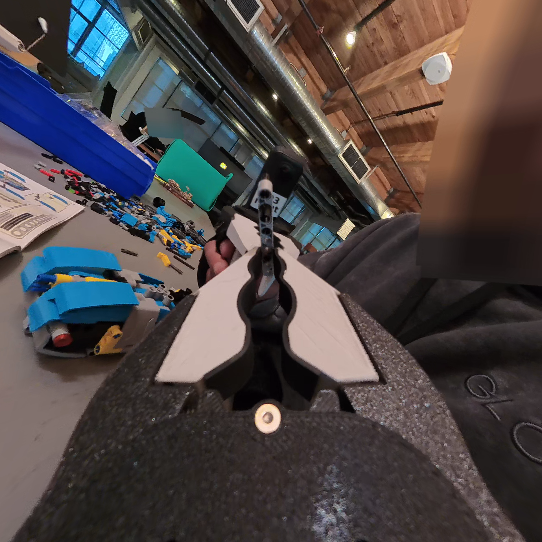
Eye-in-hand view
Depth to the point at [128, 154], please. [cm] 50.1 cm.
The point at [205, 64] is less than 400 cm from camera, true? No.
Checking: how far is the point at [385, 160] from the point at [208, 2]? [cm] 327.2 cm.
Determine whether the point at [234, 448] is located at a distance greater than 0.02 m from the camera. Yes.
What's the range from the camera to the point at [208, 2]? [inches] 109.6 in.
